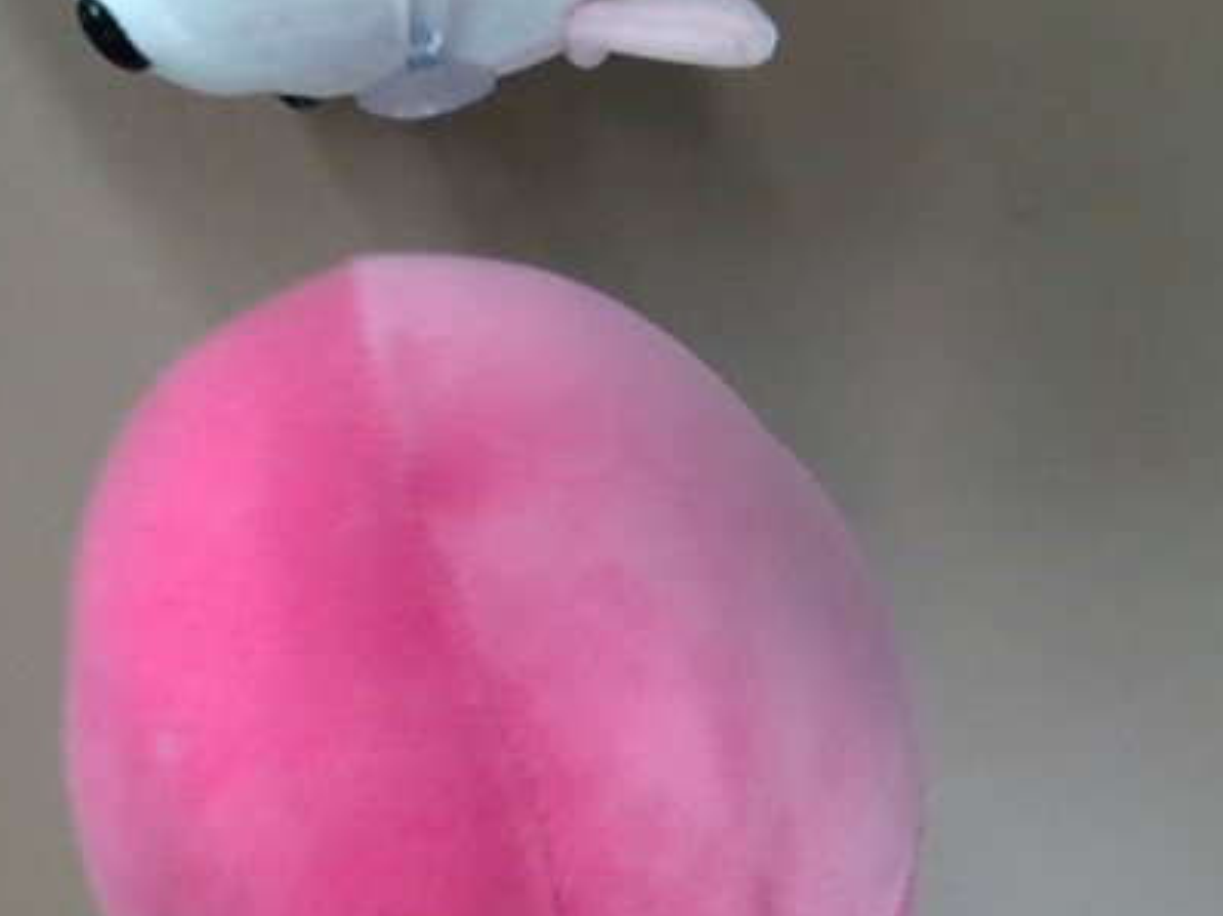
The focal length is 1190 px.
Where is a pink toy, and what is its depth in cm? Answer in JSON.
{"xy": [493, 754], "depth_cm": 17.4}
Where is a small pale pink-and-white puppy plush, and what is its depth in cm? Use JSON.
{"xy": [397, 1], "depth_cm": 20.3}
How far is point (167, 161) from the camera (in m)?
0.353
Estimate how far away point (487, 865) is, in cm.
16.5
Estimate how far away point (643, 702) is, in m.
0.187
